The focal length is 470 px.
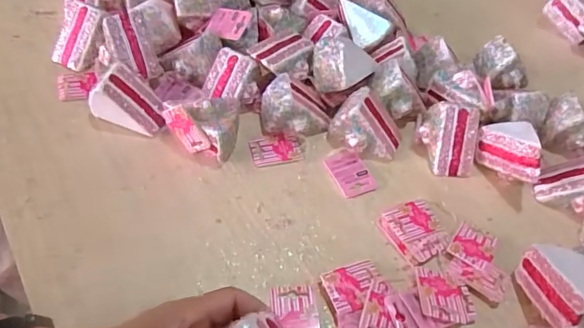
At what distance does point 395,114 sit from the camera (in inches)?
25.36

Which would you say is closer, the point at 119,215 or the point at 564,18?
the point at 119,215

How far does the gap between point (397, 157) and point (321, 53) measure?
173 mm

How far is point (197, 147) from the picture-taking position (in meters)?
0.583

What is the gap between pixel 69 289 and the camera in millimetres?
472

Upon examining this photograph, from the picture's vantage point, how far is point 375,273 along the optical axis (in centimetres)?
49.9

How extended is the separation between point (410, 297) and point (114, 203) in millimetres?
340

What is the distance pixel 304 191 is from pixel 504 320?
0.257m

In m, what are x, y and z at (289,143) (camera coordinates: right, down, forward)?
(-0.003, -0.027, 0.614)

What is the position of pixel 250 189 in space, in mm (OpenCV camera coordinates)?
(-50, 30, 569)

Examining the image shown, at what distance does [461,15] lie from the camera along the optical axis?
881 millimetres

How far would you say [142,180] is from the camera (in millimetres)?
561

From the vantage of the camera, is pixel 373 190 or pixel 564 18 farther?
pixel 564 18

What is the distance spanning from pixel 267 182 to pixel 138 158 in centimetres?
16.2

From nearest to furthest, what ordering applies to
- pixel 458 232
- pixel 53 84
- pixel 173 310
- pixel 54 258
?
pixel 173 310
pixel 54 258
pixel 458 232
pixel 53 84

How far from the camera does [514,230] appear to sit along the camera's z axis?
578mm

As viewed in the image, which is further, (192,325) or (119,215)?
(119,215)

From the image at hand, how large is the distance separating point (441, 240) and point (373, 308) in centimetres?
12.9

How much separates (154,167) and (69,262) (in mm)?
144

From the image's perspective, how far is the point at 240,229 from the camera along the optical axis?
0.534 metres

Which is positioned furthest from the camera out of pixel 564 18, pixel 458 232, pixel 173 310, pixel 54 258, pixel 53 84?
pixel 564 18

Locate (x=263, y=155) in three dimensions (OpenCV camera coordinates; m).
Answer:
(-0.036, -0.011, 0.603)

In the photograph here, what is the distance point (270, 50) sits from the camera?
0.631 m
